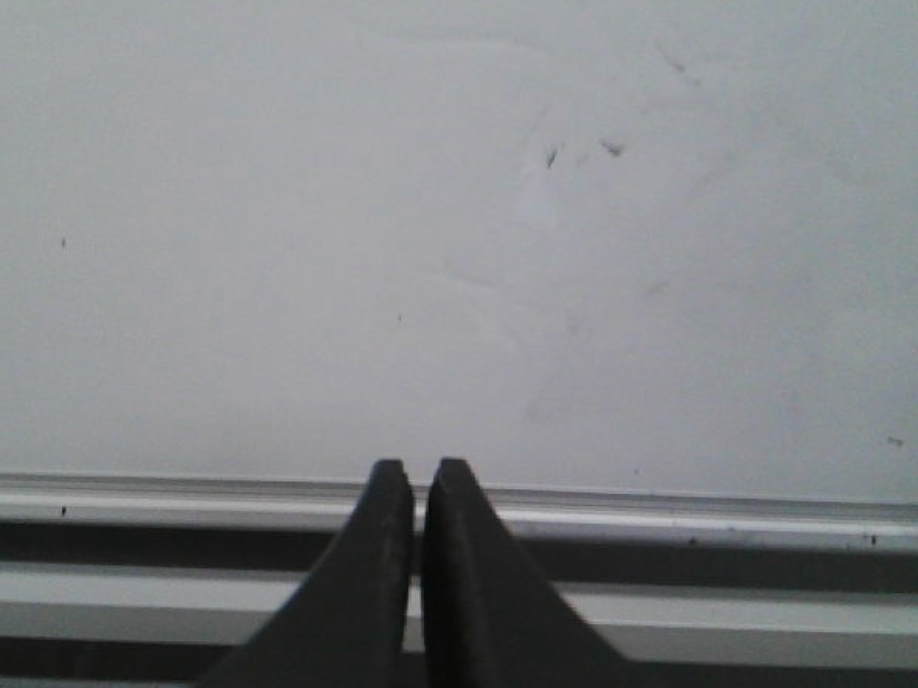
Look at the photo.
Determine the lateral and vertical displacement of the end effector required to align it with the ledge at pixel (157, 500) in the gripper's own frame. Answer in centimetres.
In the gripper's frame, pointing the fingers straight at the ledge at pixel (157, 500) calls for a shift of 9.2 centimetres to the left and 9.2 centimetres down.
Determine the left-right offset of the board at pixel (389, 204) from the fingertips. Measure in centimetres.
Roughly 0.8 centimetres to the left for the board at pixel (389, 204).
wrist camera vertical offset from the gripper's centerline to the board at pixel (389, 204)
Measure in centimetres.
Target offset 1.7 centimetres up.
